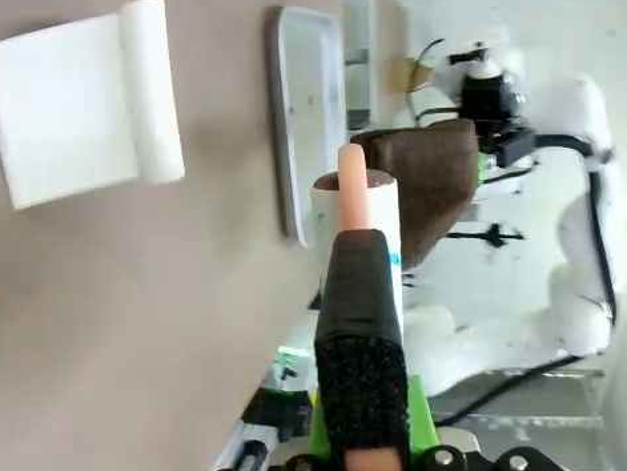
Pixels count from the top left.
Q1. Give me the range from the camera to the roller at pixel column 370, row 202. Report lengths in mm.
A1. 166 mm

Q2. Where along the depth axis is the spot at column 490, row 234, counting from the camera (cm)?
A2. 255.1 cm

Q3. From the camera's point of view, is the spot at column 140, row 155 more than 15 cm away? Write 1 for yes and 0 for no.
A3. 1

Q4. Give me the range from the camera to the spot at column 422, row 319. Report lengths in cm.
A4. 102.0 cm

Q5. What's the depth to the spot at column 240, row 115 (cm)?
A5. 55.7 cm

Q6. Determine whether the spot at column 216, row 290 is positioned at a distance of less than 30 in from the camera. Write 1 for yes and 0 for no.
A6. 1

